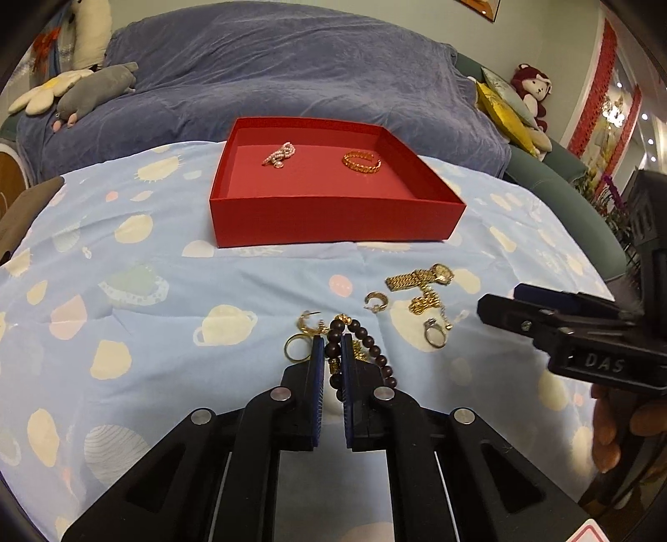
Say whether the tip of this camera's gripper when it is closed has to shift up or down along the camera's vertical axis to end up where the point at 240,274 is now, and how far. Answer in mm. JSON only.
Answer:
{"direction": "up", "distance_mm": 39}

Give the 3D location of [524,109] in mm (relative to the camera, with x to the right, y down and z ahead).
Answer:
(1260, -1138, 1071)

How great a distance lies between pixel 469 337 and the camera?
7.63 inches

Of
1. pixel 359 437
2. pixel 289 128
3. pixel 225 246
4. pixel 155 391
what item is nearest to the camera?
pixel 359 437

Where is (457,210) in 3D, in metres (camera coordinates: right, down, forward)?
(0.124, -0.071, 0.235)

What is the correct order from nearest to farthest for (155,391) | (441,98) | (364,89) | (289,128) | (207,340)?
(155,391) → (207,340) → (289,128) → (364,89) → (441,98)

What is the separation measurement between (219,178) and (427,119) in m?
0.936

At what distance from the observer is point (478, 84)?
1.046 m

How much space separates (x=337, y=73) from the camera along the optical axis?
895 millimetres

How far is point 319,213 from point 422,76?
4.581 ft

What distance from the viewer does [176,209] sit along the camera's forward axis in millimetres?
227

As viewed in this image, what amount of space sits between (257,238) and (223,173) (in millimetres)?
84

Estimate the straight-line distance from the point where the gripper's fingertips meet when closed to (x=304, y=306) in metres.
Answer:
0.058

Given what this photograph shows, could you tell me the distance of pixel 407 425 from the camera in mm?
61

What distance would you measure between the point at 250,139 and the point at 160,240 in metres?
0.233

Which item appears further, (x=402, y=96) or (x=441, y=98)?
(x=441, y=98)

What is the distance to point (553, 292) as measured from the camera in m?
0.150

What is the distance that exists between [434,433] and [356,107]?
0.923 m

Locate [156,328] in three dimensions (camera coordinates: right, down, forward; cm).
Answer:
(-12.2, 3.3, 14.3)

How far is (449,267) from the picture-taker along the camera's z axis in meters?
0.248

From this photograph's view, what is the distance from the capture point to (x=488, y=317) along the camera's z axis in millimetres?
134

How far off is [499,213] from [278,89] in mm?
779

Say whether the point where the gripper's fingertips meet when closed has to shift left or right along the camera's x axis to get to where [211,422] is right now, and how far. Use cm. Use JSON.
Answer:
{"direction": "left", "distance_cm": 3.5}

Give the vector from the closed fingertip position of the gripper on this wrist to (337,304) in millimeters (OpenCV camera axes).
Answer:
(2, -17, 59)

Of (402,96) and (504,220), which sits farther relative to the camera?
(402,96)

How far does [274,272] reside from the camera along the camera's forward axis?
0.616ft

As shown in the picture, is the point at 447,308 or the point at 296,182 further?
the point at 296,182
